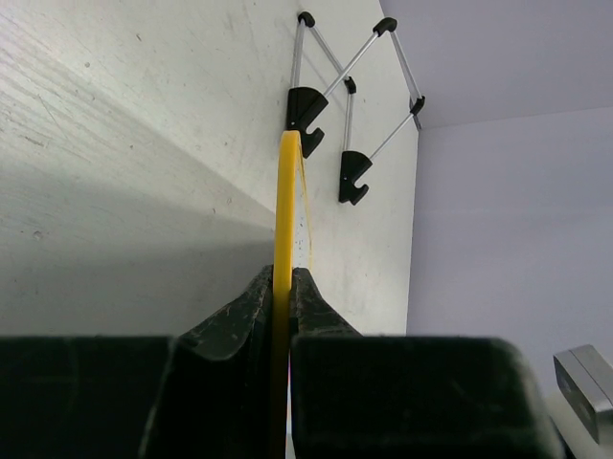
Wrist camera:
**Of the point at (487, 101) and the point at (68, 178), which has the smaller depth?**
the point at (68, 178)

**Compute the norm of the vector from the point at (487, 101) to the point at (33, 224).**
946 millimetres

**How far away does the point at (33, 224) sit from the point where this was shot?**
176 millimetres

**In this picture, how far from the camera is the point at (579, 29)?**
655 millimetres

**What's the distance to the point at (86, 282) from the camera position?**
198 millimetres

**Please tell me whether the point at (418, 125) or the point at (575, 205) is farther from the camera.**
the point at (418, 125)

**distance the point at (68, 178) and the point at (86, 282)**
55 millimetres

